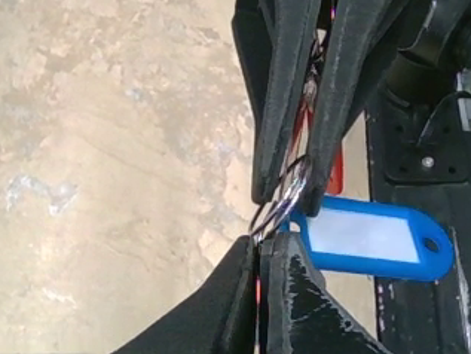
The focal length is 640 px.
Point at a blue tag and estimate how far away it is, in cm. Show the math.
Pixel: (366, 238)
Edge pixels: (368, 274), (377, 203)
Size in pixels = sqrt((377 - 368)**2 + (274 - 203)**2) = 72 px
Physical size ~ 1.8 cm
Distance = focal length * physical size / size in pixels = 640 * 1.8 / 72 = 16.0 cm
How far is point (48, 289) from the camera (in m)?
0.467
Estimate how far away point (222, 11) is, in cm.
63.3
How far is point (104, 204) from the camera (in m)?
0.508
